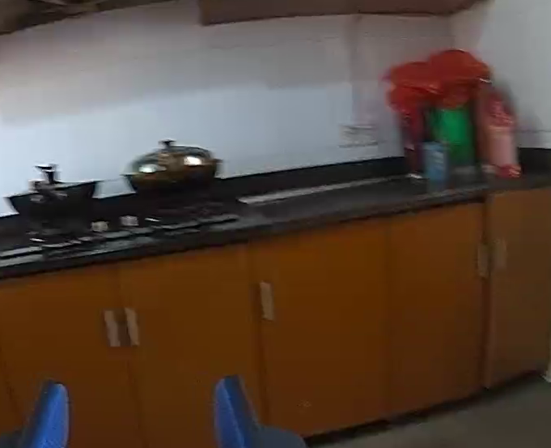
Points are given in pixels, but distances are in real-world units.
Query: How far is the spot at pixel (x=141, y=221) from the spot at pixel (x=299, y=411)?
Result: around 0.77 m
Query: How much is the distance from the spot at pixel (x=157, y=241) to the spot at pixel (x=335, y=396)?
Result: around 0.73 m
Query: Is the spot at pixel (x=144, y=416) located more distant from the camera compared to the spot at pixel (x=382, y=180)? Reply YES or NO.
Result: NO
